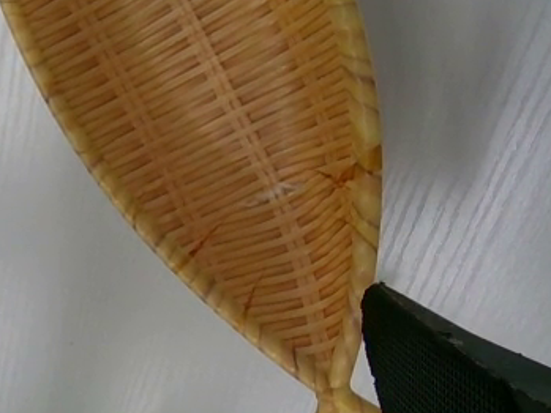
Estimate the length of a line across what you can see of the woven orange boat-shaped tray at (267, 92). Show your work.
Physical size ≈ 10.0 cm
Edges: (90, 169), (367, 50)
Apparent size = sqrt((367 - 90)^2 + (169 - 50)^2) = 301 px
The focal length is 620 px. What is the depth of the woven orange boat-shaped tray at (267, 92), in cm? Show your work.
Distance from the camera = focal length * physical size / apparent size = 620 * 10.0 / 301 = 20.6 cm
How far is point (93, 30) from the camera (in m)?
0.218
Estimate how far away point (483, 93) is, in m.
0.198
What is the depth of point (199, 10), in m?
0.211
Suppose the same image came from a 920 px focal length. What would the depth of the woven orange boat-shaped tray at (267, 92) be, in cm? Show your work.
Distance from the camera = focal length * physical size / apparent size = 920 * 10.0 / 301 = 30.6 cm
